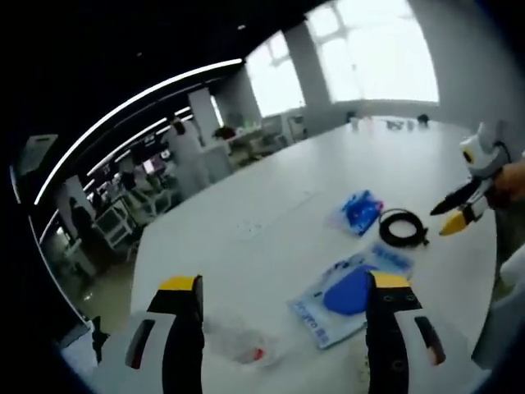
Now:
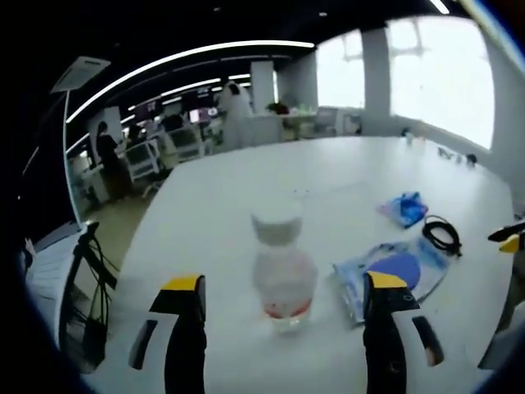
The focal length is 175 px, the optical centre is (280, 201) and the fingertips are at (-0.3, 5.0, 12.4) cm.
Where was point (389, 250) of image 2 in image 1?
[343, 268]
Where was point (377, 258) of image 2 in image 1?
[333, 282]
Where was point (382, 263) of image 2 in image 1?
[337, 286]
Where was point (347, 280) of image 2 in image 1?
[304, 313]
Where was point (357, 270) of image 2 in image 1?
[314, 299]
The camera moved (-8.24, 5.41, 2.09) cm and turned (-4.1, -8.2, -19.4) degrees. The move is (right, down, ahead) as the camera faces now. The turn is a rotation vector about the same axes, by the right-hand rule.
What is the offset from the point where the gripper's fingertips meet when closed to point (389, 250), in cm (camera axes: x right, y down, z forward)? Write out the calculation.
Same point in image 1: (343, 268)
Lens distortion: too large to triangulate
Depth ≈ 26.2 cm
Right of the camera ≈ 19.7 cm
Down from the camera ≈ 8.9 cm
Offset = (right, down, depth) - fingertips = (19.7, 8.9, 26.2) - (-0.3, 5.0, 12.4) = (20.0, 3.9, 13.8) cm
Would the fingertips close on that exact spot? no
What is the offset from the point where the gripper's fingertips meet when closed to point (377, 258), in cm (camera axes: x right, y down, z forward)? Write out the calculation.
Same point in image 1: (333, 282)
Lens distortion: too large to triangulate
Depth ≈ 25.1 cm
Right of the camera ≈ 16.5 cm
Down from the camera ≈ 9.7 cm
Offset = (right, down, depth) - fingertips = (16.5, 9.7, 25.1) - (-0.3, 5.0, 12.4) = (16.8, 4.7, 12.7) cm
Would the fingertips close on that exact spot? no
